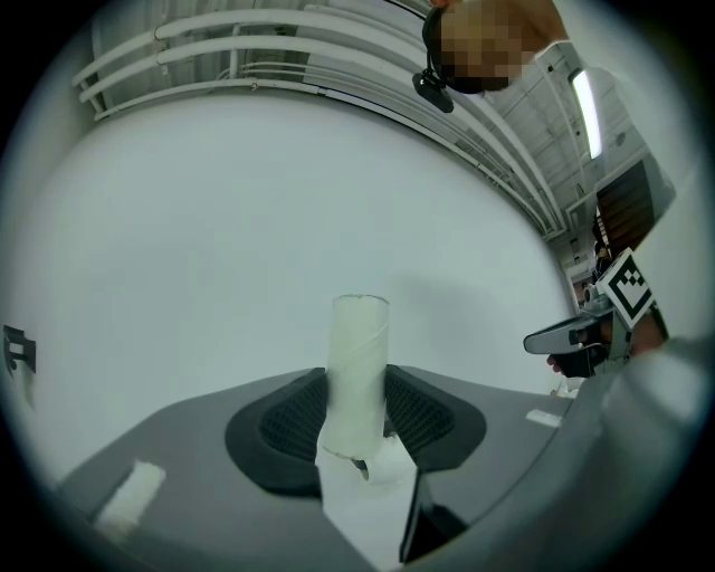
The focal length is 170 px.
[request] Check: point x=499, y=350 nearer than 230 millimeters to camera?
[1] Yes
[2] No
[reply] [2] No
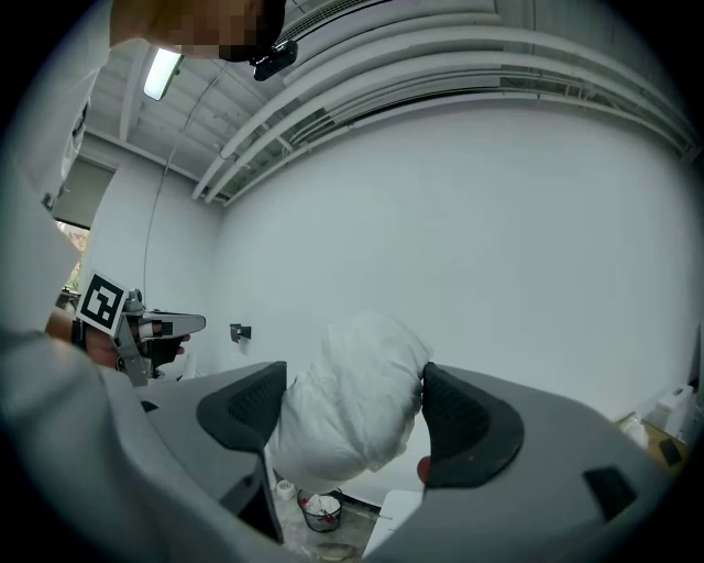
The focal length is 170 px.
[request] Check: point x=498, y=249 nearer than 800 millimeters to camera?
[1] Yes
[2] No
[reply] [1] Yes
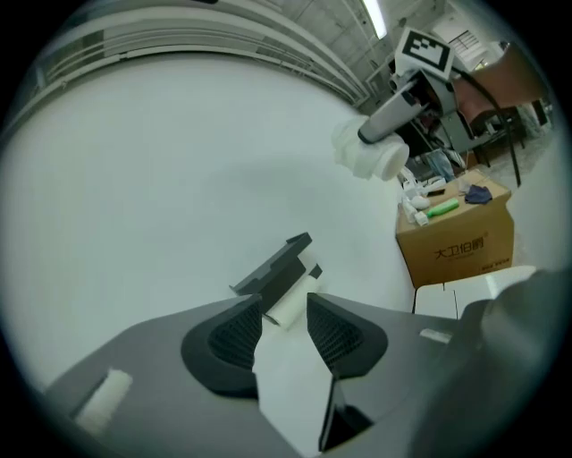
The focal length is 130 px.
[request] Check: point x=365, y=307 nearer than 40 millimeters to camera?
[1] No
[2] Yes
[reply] [1] No
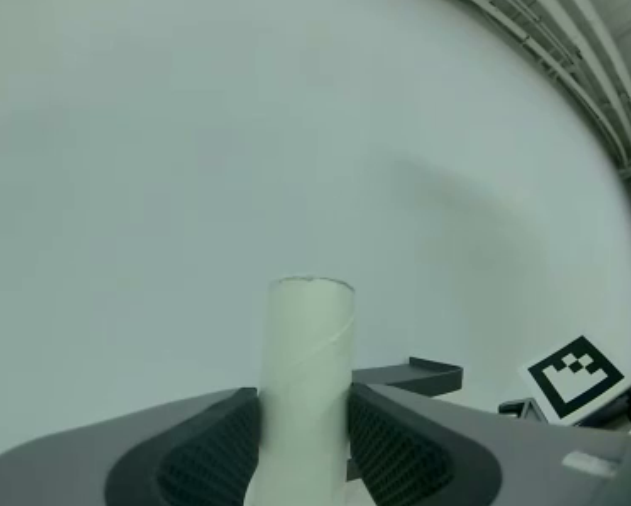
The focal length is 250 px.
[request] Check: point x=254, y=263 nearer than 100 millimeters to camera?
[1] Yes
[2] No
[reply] [2] No
